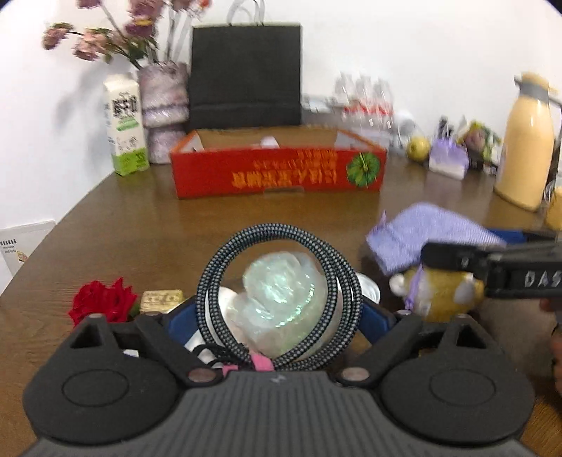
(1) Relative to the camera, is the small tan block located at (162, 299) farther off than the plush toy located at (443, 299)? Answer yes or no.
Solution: Yes
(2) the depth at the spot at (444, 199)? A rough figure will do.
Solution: That's 397 mm.
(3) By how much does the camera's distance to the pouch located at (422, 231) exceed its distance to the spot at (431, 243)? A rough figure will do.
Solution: by 52 mm
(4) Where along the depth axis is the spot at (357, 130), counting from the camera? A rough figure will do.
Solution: About 617 mm.
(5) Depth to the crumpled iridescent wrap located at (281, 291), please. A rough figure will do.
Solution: Around 132 mm.
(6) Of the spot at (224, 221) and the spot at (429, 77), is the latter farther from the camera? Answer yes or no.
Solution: Yes
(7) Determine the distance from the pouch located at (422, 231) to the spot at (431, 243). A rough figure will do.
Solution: Just about 58 mm.
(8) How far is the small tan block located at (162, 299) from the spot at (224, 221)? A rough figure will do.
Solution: 151 mm
